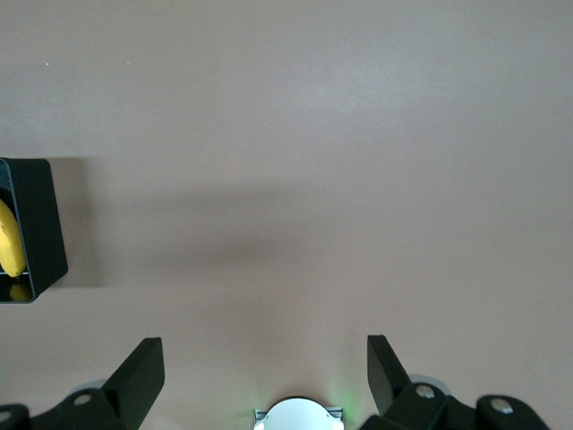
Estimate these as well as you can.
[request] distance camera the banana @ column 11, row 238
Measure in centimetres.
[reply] 58.7
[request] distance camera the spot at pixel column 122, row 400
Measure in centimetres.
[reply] 11.4
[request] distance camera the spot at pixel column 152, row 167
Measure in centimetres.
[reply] 61.7
